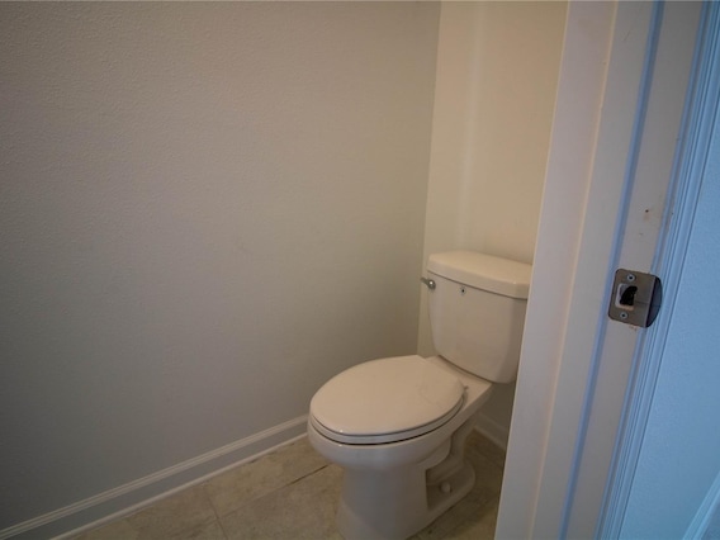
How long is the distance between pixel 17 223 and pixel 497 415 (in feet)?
5.19

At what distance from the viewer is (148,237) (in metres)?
0.97

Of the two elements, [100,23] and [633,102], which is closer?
[633,102]

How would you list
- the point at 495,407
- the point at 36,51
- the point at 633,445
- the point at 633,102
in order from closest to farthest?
the point at 633,102, the point at 633,445, the point at 36,51, the point at 495,407

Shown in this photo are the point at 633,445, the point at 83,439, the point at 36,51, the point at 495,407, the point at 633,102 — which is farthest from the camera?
the point at 495,407

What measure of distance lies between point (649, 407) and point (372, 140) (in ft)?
3.71

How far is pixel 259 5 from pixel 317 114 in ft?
1.04

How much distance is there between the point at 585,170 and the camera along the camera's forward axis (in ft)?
1.11

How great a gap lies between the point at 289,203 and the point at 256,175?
0.44 ft

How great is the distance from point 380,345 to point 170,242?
91 centimetres

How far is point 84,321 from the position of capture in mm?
938

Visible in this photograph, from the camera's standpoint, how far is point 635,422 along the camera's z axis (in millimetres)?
350

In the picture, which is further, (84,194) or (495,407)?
(495,407)

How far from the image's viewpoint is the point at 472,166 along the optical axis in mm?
1260

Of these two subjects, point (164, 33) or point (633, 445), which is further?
point (164, 33)

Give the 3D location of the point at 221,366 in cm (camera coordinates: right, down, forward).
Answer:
(-46, 32, 116)

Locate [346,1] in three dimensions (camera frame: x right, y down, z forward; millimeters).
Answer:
(-40, -865, 1098)

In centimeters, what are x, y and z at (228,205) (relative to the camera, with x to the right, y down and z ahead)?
(-40, -20, 106)

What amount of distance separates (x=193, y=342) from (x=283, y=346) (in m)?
0.30

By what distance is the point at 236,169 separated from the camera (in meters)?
1.05

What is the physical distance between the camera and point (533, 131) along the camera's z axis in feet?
3.48

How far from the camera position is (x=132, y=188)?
3.04 ft

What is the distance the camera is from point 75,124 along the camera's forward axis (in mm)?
843
